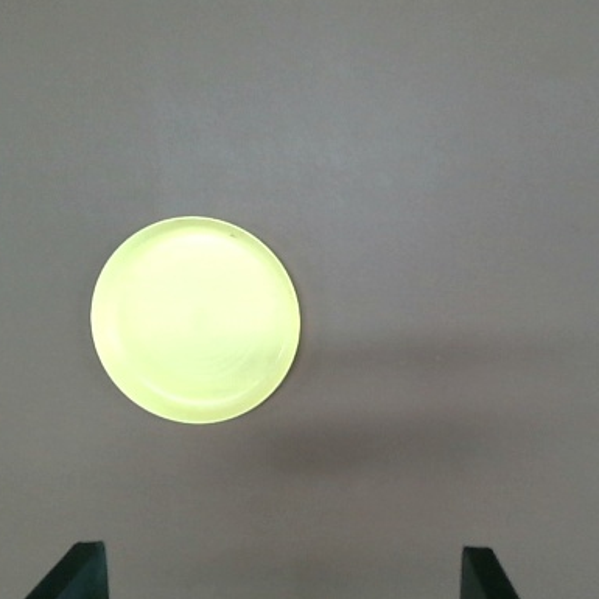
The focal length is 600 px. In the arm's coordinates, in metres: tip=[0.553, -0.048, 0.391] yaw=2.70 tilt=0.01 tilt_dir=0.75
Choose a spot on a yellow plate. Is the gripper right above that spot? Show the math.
Yellow plate: at (195, 315)
Where the gripper would land: (315, 349)
Gap right in the image ≈ -0.109 m
Gap up in the image ≈ 0.034 m
Image right, in the arm's axes = (cos(yaw), sin(yaw)) = (cos(2.70), sin(2.70)) = (-0.904, 0.427)
Image up, in the arm's axes = (-sin(yaw), cos(yaw)) = (-0.427, -0.904)
Move = gap right * image right + gap up * image up = -0.109 * (-0.904, 0.427) + 0.034 * (-0.427, -0.904) = (0.084, -0.077) m
Goal = tip + move = (0.553, -0.048) + (0.084, -0.077) = (0.637, -0.125) m
Length of the move = sqrt(0.084^2 + (-0.077)^2) = 0.114 m
Lined up (within 0.02 m)? 0.114 >= 0.02, so no
